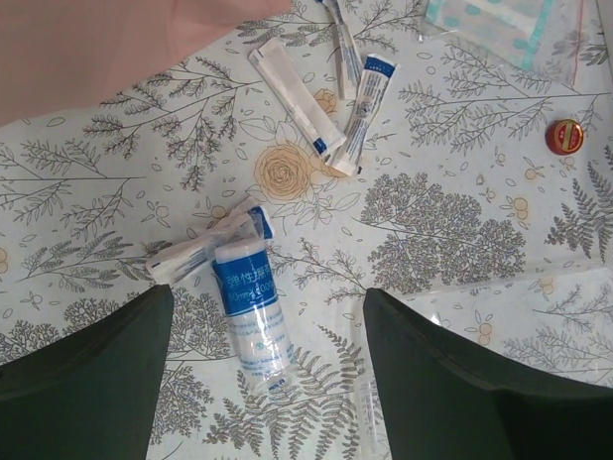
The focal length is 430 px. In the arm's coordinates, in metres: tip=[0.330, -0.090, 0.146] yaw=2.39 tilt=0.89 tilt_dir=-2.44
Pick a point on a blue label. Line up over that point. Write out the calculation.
Blue label: at (246, 280)
Going straight down, the gripper lands at: (247, 276)
Error right in the image ≈ -0.001 m
Error up in the image ≈ -0.002 m
Image right, in the arm's axes = (cos(yaw), sin(yaw)) = (cos(2.39), sin(2.39)) = (-0.731, 0.683)
Image up, in the arm's axes = (-sin(yaw), cos(yaw)) = (-0.683, -0.731)
Move = error right × image right + error up × image up = -0.001 × (-0.731, 0.683) + (-0.002) × (-0.683, -0.731) = (0.002, 0.001) m
Target = tip + move = (0.330, -0.090) + (0.002, 0.001) = (0.332, -0.089) m
Length of the move = √(0.002² + 0.001²) = 0.002 m
Already lined up (within 0.02 m)? 0.002 < 0.02, so yes
